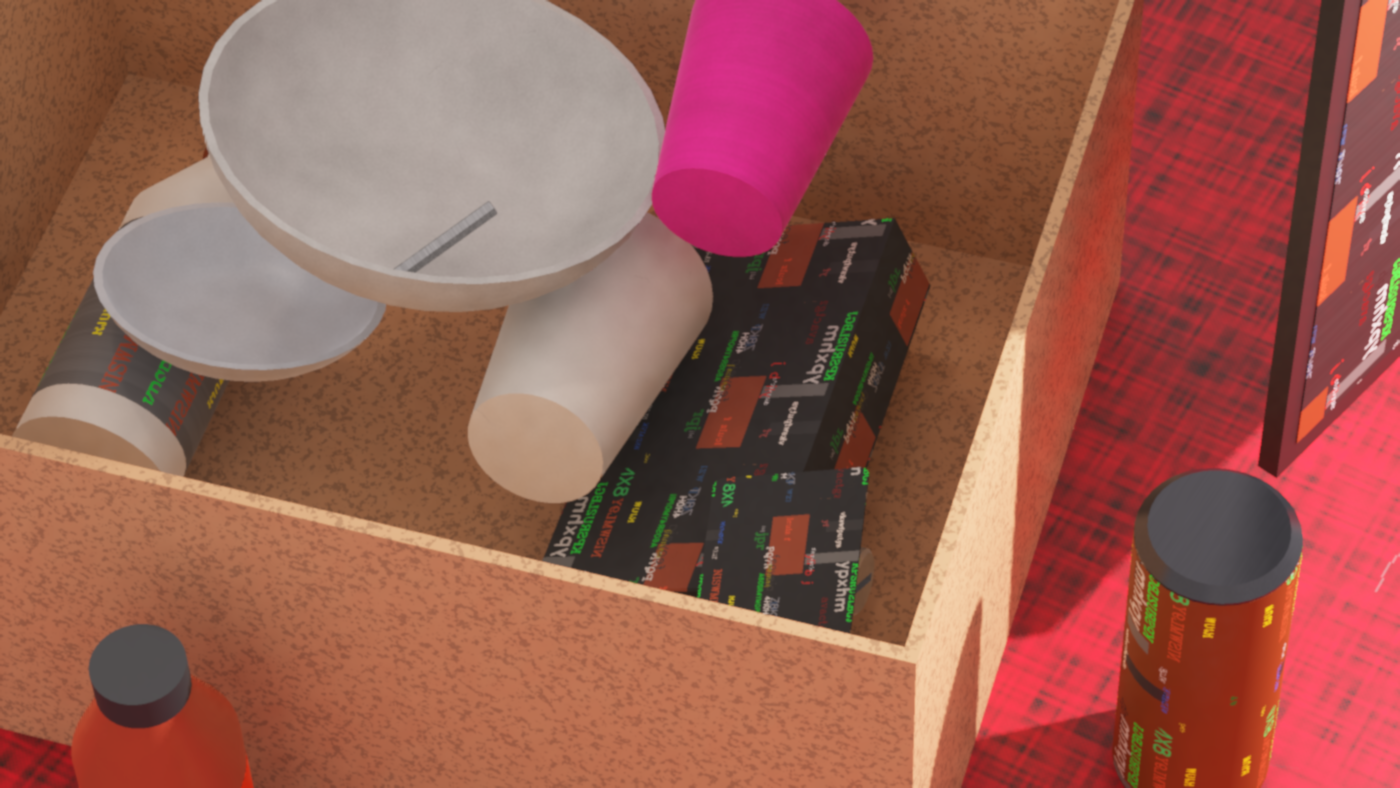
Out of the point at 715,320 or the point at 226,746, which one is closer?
the point at 226,746

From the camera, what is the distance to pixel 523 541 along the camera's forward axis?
4.716ft

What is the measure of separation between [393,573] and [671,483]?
0.169 m

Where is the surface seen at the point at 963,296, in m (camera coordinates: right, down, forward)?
(0.098, -0.036, 1.502)

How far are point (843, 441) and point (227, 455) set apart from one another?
0.231m

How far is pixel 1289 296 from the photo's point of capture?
1288 mm

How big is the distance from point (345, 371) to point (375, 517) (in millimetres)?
68

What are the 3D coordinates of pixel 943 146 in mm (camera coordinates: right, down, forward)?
(88, -90, 1472)

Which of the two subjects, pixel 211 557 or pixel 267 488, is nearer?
pixel 211 557

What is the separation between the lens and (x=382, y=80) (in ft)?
4.677

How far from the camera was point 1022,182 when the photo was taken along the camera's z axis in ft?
4.837

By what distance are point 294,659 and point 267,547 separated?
60 mm

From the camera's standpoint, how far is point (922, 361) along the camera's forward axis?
58.40 inches

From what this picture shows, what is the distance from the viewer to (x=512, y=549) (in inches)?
56.52

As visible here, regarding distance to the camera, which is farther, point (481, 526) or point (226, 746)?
point (481, 526)

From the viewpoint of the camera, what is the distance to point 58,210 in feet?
5.051

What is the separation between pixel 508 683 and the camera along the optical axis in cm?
127.6

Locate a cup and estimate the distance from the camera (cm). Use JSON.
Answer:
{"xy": [754, 117], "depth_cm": 134.0}
